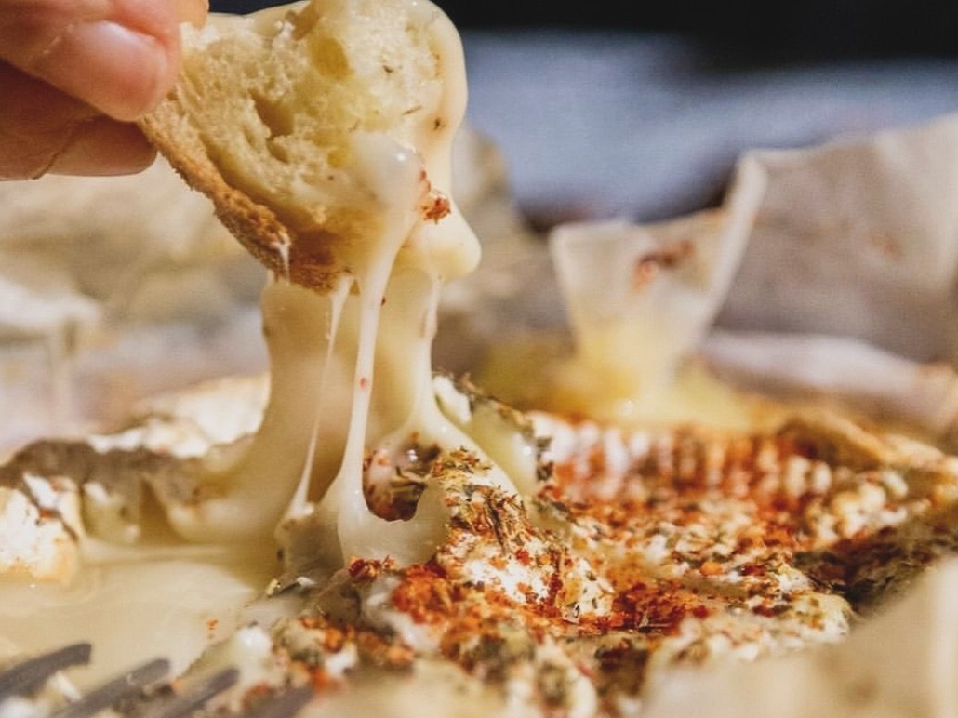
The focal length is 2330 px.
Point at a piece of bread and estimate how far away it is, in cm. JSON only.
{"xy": [304, 113], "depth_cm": 25.5}
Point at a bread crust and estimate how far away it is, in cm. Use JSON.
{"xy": [236, 202], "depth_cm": 25.8}
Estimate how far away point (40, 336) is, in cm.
33.3
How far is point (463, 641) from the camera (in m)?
0.23
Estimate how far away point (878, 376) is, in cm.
33.7
